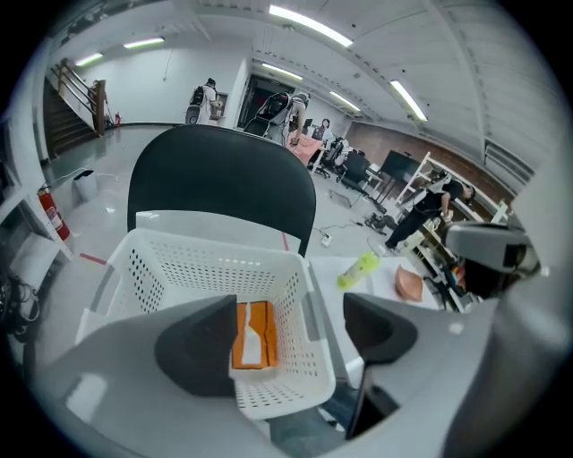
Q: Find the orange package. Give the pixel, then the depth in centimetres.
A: x=253, y=336, 30.2 centimeters
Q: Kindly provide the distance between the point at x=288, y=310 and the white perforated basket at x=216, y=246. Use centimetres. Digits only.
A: 20.5
